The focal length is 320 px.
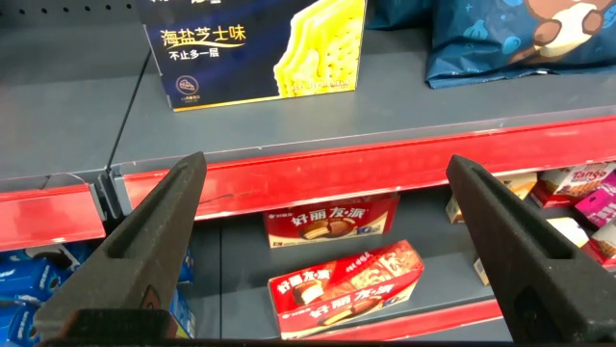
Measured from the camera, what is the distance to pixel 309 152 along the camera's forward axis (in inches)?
10.50

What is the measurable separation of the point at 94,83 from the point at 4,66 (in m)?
0.11

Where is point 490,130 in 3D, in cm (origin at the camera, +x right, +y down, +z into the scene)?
(17.2, -4.0, 29.3)

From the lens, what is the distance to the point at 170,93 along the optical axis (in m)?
0.29

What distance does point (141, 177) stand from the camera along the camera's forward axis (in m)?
0.24

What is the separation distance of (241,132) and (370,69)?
0.18 metres

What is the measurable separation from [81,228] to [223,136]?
0.13m

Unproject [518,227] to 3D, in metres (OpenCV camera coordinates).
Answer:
(0.058, 0.015, 0.085)

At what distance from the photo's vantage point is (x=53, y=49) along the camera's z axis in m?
0.37

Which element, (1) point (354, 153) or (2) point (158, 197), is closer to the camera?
(2) point (158, 197)

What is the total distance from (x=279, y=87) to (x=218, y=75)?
0.203 feet

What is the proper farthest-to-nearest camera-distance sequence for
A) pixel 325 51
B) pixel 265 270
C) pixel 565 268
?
pixel 265 270, pixel 325 51, pixel 565 268

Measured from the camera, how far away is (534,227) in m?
0.09

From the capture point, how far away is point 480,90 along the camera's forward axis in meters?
0.33

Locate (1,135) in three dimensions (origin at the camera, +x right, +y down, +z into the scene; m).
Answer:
(-0.259, -0.032, 0.263)

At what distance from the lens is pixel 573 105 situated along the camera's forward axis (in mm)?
312

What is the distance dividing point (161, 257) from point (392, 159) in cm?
22.9

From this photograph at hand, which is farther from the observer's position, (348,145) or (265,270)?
(265,270)

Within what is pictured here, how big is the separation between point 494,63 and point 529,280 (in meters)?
0.32

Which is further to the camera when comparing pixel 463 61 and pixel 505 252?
pixel 463 61

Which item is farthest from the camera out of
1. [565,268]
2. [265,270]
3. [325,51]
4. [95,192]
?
[265,270]

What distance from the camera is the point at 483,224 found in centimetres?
9.9

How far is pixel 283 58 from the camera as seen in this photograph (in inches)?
12.06
